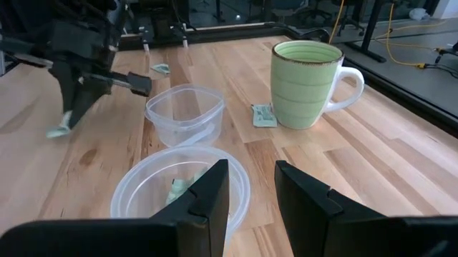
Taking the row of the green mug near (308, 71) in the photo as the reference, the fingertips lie below it.
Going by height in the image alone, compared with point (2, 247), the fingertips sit higher.
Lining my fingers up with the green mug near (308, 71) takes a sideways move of 7.4 cm right.
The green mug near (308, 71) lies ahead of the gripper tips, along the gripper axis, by 17.3 cm.
